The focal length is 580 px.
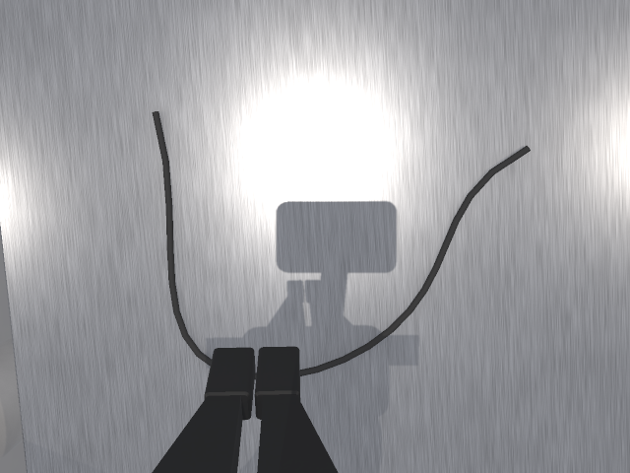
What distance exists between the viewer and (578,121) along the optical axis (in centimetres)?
40.8

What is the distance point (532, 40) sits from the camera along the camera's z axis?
1.325 feet

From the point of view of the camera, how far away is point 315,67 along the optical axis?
40.7 cm

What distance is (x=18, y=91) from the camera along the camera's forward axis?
1.349ft

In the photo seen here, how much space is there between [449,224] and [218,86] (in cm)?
19.0

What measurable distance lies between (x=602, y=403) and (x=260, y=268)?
0.868 feet

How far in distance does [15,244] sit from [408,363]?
11.75 inches

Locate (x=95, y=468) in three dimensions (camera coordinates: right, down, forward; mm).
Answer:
(-165, 174, 434)

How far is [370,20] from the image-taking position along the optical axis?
0.404 m

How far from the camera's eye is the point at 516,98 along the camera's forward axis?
407 mm

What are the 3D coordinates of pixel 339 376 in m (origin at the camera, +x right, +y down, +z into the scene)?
(0.018, 0.102, 0.426)

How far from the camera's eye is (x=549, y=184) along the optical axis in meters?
0.412

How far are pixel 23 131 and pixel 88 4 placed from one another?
101 millimetres

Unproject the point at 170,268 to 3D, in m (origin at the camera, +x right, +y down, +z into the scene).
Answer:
(-0.103, 0.023, 0.416)

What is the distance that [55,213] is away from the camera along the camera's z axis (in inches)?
16.47

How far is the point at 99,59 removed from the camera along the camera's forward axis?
40.9 cm
